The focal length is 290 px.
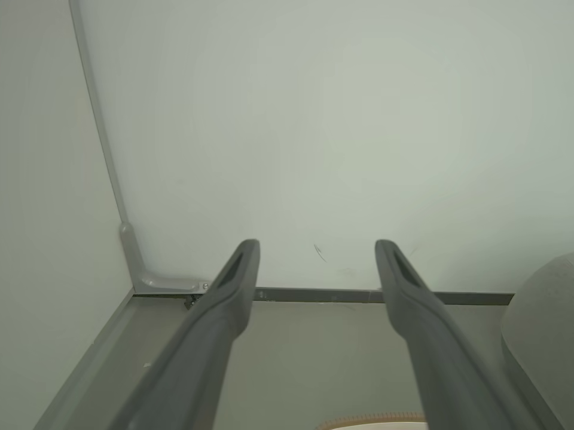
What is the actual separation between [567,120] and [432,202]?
365 mm

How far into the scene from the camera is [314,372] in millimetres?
679

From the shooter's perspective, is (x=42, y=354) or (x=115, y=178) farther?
(x=115, y=178)

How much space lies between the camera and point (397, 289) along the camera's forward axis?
7.7 centimetres

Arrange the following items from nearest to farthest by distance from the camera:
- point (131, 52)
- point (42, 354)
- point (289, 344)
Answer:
point (42, 354), point (131, 52), point (289, 344)

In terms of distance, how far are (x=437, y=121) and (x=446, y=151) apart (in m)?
0.080

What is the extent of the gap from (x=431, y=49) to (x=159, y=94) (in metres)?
0.608

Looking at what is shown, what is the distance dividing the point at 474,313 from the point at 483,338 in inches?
4.19

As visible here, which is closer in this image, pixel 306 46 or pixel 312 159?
pixel 306 46

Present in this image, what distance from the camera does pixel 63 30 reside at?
0.616 meters

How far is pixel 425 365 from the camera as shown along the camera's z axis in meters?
0.061

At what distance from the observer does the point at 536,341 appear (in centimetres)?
49.7

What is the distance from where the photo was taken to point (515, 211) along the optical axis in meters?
0.717

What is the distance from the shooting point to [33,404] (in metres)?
0.510

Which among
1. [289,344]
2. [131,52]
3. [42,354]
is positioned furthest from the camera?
[289,344]

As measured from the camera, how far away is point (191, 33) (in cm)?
64.3

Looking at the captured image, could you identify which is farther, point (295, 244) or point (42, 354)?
point (295, 244)

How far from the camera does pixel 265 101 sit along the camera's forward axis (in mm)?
679

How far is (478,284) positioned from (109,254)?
1036mm

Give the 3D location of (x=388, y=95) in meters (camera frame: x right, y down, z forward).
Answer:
(0.229, -0.271, 0.641)

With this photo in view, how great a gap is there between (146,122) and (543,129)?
94.7 centimetres

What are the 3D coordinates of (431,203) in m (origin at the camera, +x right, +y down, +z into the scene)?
(0.384, -0.032, 0.733)

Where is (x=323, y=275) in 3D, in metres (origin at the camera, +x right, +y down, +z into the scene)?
(0.110, 0.183, 0.861)
